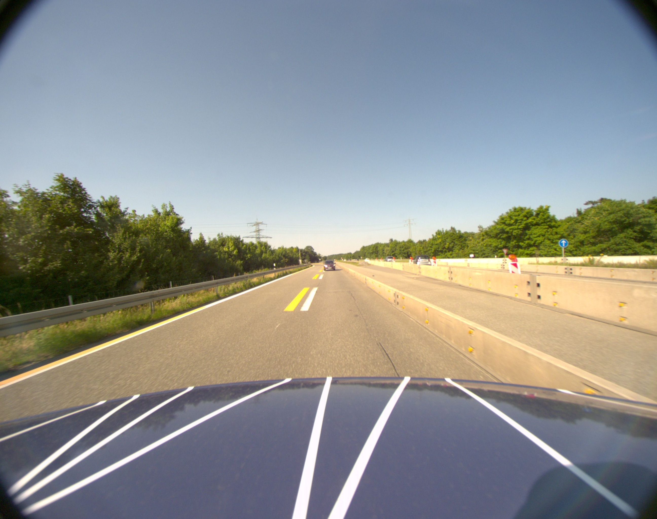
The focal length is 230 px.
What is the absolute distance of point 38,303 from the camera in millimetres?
7307

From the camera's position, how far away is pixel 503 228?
38.0 meters

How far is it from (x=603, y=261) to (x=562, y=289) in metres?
24.3

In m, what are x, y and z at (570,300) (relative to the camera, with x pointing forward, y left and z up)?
(5.51, -5.74, -0.92)

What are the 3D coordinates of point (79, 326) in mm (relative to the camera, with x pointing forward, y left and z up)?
(4828, 5238, -1341)

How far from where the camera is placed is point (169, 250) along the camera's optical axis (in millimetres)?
14872

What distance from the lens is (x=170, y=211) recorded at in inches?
704

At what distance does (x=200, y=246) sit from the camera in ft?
67.2

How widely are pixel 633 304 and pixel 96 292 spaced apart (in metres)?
14.9

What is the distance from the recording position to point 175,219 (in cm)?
1535

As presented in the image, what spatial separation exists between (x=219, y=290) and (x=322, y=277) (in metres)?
10.6

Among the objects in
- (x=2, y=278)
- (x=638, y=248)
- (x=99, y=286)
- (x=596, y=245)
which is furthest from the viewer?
(x=596, y=245)

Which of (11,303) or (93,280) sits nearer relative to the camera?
(11,303)

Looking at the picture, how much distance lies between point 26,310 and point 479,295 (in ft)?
50.2

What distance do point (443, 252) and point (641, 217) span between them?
32137 millimetres

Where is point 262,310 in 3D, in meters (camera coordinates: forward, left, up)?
(7.91, 2.31, -1.65)

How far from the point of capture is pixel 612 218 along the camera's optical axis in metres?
27.2

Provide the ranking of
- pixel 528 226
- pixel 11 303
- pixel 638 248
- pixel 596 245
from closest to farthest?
pixel 11 303
pixel 638 248
pixel 596 245
pixel 528 226

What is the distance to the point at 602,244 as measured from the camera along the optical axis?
92.4 feet

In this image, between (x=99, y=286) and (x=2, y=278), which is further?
(x=99, y=286)

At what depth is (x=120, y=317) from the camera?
227 inches

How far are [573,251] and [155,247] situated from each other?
45585 millimetres

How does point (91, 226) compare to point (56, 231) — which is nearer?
point (56, 231)
